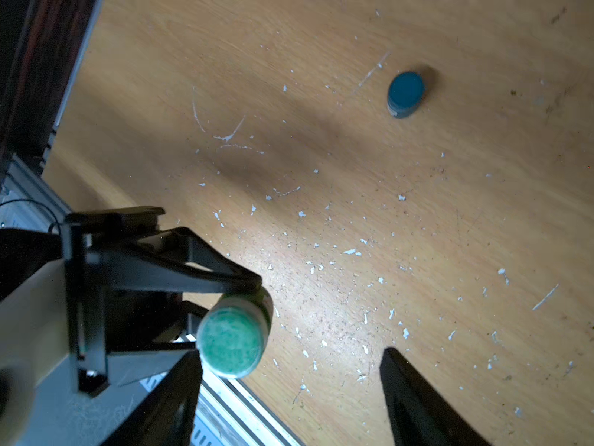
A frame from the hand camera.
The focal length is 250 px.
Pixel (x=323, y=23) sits 30cm from the camera.
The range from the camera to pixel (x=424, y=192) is 28cm.
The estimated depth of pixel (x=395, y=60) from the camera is 28cm.
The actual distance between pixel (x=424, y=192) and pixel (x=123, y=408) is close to 56cm.
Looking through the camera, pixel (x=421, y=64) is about 27cm away.
